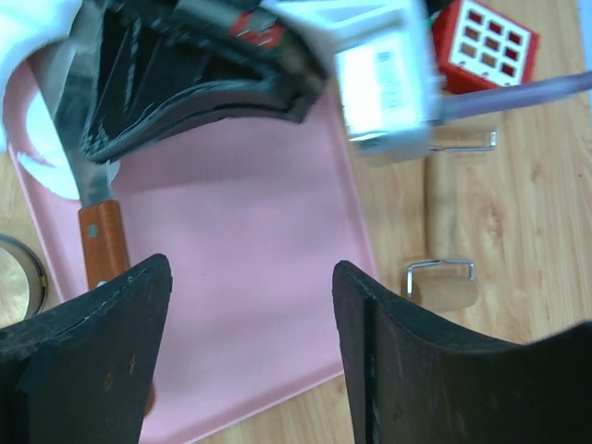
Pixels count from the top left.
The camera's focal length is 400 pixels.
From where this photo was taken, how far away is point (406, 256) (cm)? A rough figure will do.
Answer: 35 centimeters from the camera.
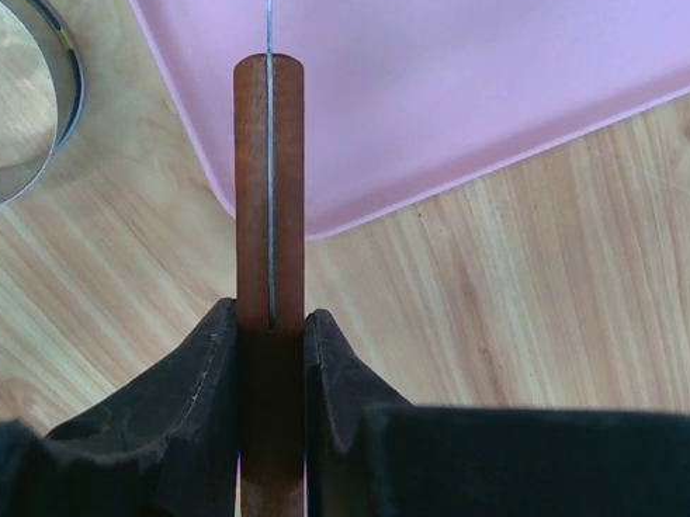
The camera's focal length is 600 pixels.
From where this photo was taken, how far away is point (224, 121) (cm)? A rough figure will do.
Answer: 20 centimeters from the camera.
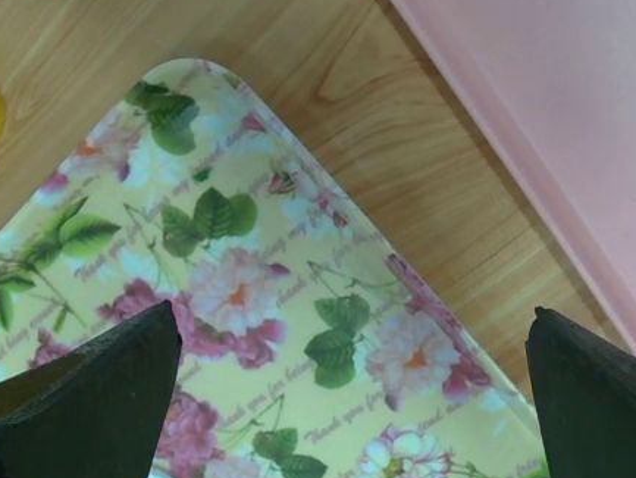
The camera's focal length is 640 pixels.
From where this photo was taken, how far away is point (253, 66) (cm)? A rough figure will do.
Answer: 20 centimeters from the camera.
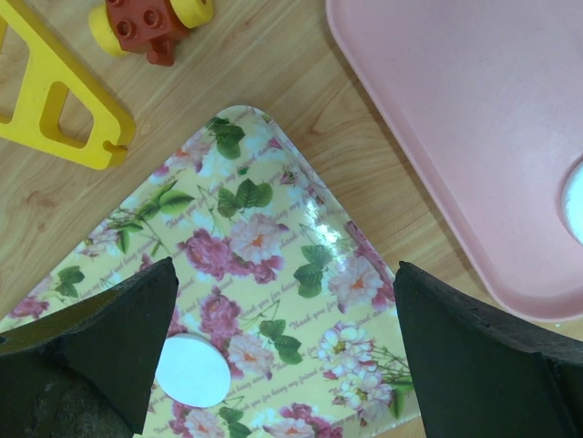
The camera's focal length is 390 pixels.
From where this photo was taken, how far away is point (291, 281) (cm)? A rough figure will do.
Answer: 25 centimeters from the camera.
